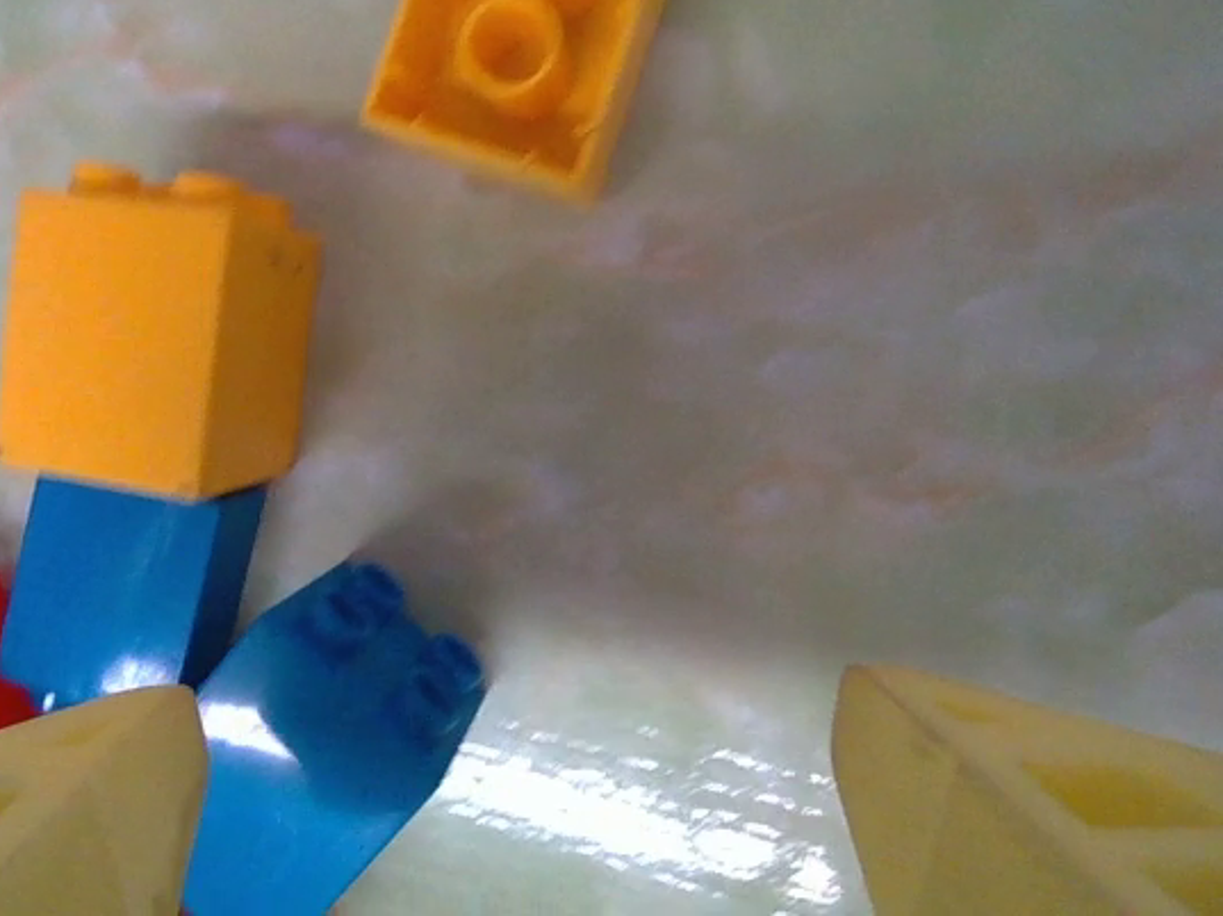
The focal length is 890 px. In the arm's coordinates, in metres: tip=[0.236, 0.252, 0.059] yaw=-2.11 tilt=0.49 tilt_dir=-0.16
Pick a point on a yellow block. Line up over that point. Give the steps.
Yellow block: at (156, 336)
Spot straight below the gripper: (575, 609)
Error right in the picture ≈ -0.049 m
Error up in the picture ≈ 0.043 m
Picture right, in the arm's axes = (cos(yaw), sin(yaw)) = (cos(-2.11), sin(-2.11)) = (-0.513, -0.858)
Picture up, in the arm's axes = (-sin(yaw), cos(yaw)) = (0.858, -0.513)
Move = error right · picture right + error up · picture up = -0.049 · (-0.513, -0.858) + 0.043 · (0.858, -0.513) = (0.062, 0.020) m
Target = tip + move = (0.236, 0.252) + (0.062, 0.020) = (0.298, 0.272) m
Distance to move = √(0.062² + 0.020²) = 0.065 m
Already lined up (within 0.02 m)? 0.065 ≥ 0.02, so no
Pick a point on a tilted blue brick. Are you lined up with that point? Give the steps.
Tilted blue brick: at (324, 737)
Spot straight below the gripper: (575, 609)
Error right in the picture ≈ -0.031 m
Error up in the picture ≈ -0.011 m
Picture right, in the arm's axes = (cos(yaw), sin(yaw)) = (cos(-2.11), sin(-2.11)) = (-0.513, -0.858)
Picture up, in the arm's axes = (-sin(yaw), cos(yaw)) = (0.858, -0.513)
Move = error right · picture right + error up · picture up = -0.031 · (-0.513, -0.858) + (-0.011) · (0.858, -0.513) = (0.006, 0.032) m
Target = tip + move = (0.236, 0.252) + (0.006, 0.032) = (0.242, 0.284) m
Distance to move = √(0.006² + 0.032²) = 0.033 m
Lined up (within 0.02 m)? 0.033 ≥ 0.02, so no
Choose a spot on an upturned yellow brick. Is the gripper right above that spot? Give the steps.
Upturned yellow brick: at (538, 3)
Spot straight below the gripper: (575, 609)
Error right in the picture ≈ 0.000 m
Error up in the picture ≈ 0.087 m
Picture right, in the arm's axes = (cos(yaw), sin(yaw)) = (cos(-2.11), sin(-2.11)) = (-0.513, -0.858)
Picture up, in the arm's axes = (-sin(yaw), cos(yaw)) = (0.858, -0.513)
Move = error right · picture right + error up · picture up = 0.000 · (-0.513, -0.858) + 0.087 · (0.858, -0.513) = (0.075, -0.045) m
Target = tip + move = (0.236, 0.252) + (0.075, -0.045) = (0.311, 0.207) m
Distance to move = √(0.075² + (-0.045)²) = 0.087 m
Lined up (within 0.02 m)? 0.087 ≥ 0.02, so no
